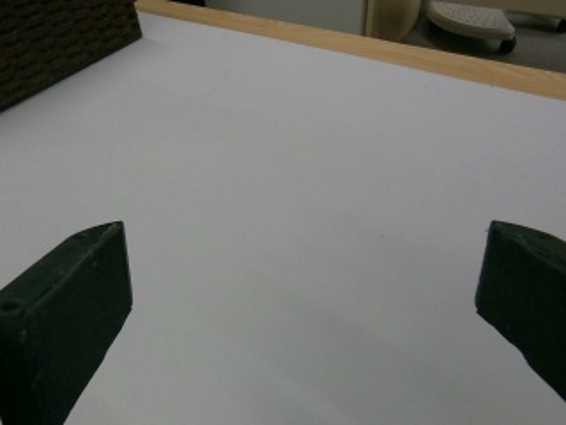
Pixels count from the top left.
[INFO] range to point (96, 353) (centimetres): 8
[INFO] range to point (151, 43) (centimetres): 49
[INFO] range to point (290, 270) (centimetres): 24
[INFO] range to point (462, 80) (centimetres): 38
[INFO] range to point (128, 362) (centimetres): 20
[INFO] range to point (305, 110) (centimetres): 36
